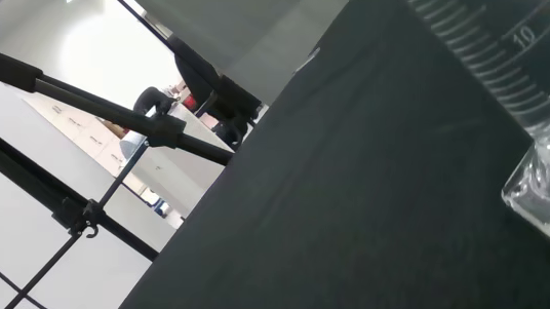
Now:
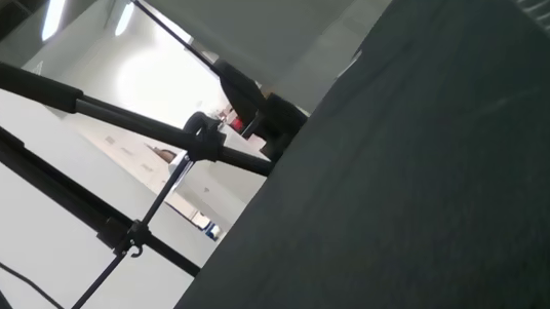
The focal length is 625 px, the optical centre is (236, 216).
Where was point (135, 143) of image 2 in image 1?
[85, 114]
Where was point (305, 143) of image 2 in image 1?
[263, 135]
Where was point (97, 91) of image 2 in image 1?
[45, 60]
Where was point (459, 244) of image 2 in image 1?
[406, 257]
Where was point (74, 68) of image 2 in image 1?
[21, 33]
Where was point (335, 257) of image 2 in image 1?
[293, 256]
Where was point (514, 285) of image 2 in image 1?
[452, 299]
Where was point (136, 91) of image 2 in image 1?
[87, 62]
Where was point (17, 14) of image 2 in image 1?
out of view
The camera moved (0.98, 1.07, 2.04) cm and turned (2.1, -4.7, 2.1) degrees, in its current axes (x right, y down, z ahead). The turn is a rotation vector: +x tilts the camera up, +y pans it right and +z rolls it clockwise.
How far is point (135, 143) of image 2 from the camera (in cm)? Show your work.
In image 1: (85, 114)
Lens distortion: small
Corrected for the turn = (85, 114) rotated by (-2.1, 4.7, -2.1) degrees = (136, 143)
Parallax in x = 136 − 135 = 1 px, too small to triangulate
Depth ≈ 701.3 cm
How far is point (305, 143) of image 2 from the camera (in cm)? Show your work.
In image 1: (263, 135)
Lens distortion: small
Corrected for the turn = (263, 135) rotated by (-2.1, 4.7, -2.1) degrees = (312, 156)
Parallax in y = 156 − 143 = 13 px
Pixels from centre = 156 − 216 = -60 px
Depth = (focal length × move down − pixels from centre × move ahead) ÷ parallax = (625 × 1.07 − (-60) × 2.04) ÷ 13 = (668.75 − (-122.4)) ÷ 13 = 791.15 ÷ 13 = 60.9 cm
